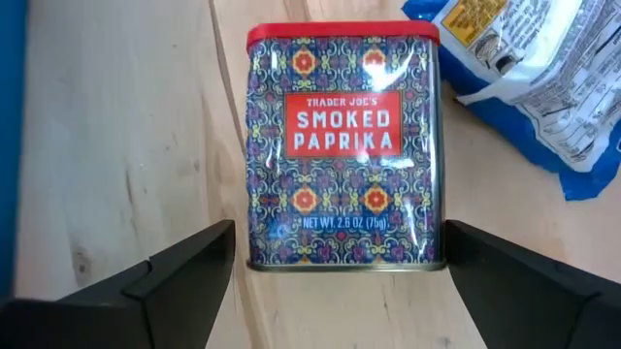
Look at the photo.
Find the depth of the patterned smoked paprika tin. Answer in centimeters.
=> 9.7
Edge to edge, how wide is the patterned smoked paprika tin? Answer in centimeters.
=> 6.1
How far away does the red lid sit from the point where this was shot? Answer in centimeters.
=> 9.8
